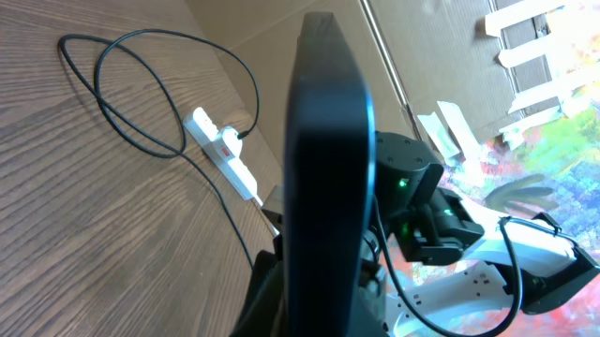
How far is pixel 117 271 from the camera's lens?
0.290 metres

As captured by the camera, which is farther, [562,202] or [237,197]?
[562,202]

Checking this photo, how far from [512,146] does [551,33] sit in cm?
33.4

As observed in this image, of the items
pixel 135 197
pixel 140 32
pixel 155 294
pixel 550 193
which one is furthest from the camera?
pixel 550 193

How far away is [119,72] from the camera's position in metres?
0.428

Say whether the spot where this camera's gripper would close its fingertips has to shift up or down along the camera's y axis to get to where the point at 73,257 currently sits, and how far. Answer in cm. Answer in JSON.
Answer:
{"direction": "down", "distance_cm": 4.2}

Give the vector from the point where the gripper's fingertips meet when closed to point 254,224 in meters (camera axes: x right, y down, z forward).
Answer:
(-0.094, 0.079, 0.528)

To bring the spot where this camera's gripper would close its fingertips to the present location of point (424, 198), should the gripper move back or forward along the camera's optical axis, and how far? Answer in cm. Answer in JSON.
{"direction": "forward", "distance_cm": 19.4}

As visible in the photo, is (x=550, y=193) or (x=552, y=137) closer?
(x=552, y=137)

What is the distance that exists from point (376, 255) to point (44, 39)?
0.416 m

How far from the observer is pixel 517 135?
3.141 feet

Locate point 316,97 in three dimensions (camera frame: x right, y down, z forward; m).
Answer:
(0.002, -0.011, 0.047)

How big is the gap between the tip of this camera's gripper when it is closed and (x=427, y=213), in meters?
0.238

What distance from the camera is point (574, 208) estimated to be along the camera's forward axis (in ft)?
3.460

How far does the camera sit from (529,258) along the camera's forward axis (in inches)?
15.06

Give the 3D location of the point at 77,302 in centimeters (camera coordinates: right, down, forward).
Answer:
(-18.1, 10.9, 24.4)

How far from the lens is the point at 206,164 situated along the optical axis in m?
0.547

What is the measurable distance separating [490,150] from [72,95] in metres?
1.078

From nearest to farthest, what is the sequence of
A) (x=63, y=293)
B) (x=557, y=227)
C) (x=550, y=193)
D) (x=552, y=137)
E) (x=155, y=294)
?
(x=63, y=293)
(x=155, y=294)
(x=557, y=227)
(x=552, y=137)
(x=550, y=193)

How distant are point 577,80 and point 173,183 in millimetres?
1136

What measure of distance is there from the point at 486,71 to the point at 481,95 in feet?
0.223

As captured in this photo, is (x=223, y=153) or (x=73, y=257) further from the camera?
(x=223, y=153)

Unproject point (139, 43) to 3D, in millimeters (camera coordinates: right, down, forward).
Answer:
(-274, -213, 511)

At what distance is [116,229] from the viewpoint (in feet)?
1.018

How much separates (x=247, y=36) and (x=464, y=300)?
823mm

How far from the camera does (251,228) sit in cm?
60.0

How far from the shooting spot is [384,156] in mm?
254
